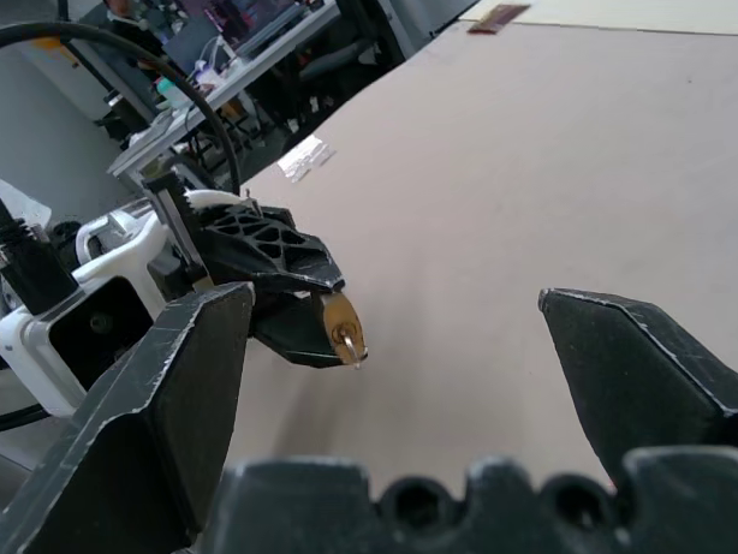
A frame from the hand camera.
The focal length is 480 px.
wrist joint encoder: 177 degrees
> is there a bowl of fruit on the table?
no, there isn't
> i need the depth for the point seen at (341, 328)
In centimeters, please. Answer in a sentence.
The point seen at (341, 328) sits about 14.5 centimetres away.
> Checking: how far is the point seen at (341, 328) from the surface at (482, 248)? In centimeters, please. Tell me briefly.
~15.0 centimetres
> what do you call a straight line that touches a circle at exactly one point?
it's called a tangent.
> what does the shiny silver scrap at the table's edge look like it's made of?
it looks like some kind of foil or shiny tape.
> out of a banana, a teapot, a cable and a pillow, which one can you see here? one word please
cable
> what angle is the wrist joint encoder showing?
177 degrees
